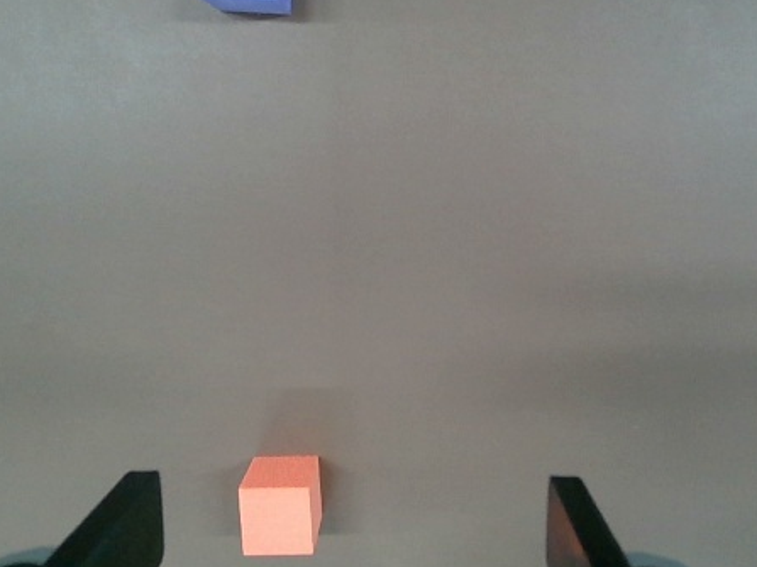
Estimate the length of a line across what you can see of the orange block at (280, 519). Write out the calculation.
Actual size ≈ 8.1 cm
Endpoints: (280, 457), (280, 554)
Size in pixels = 554 - 457 = 97 px
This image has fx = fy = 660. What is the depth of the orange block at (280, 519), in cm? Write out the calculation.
Distance from the camera = focal length * actual size / size in pixels = 660 * 8.1 / 97 = 55.1 cm
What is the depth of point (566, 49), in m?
0.54
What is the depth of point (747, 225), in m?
0.57
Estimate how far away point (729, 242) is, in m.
0.57
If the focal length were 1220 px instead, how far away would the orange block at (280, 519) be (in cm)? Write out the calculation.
Distance from the camera = focal length * actual size / size in pixels = 1220 * 8.1 / 97 = 101.9 cm
